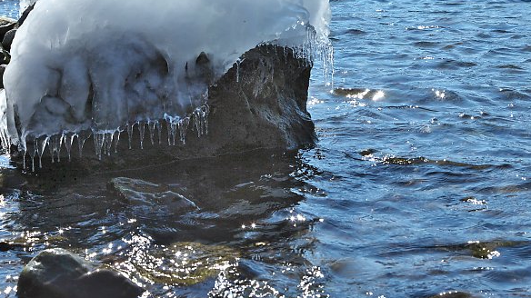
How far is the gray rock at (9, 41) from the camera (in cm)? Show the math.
Endpoints: (14, 27), (6, 50)
Physical size ~ 30.6 cm
Size in the image = sqrt((14 - 6)**2 + (50 - 27)**2) = 24 px
Focal length ~ 820 px
Depth = focal length * physical size / size in the image = 820 * 30.6 / 24 = 1045.5 cm
